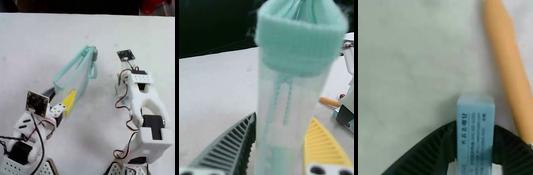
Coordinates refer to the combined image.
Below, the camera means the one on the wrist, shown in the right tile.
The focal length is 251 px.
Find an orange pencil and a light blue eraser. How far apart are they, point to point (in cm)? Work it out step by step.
Orange pencil: at (511, 67), depth ≈ 12.4 cm
Light blue eraser: at (475, 157), depth ≈ 12.0 cm
Offset across the image ≈ 4.7 cm
Depth offset = 12.4 - 12.0 = 0.4 cm
Total distance = sqrt(offset across the image^2 + depth offset^2) = sqrt(4.7^2 + 0.4^2) = 4.7 cm
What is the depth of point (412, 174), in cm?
9.1
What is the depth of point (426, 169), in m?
0.094
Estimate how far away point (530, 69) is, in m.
0.131
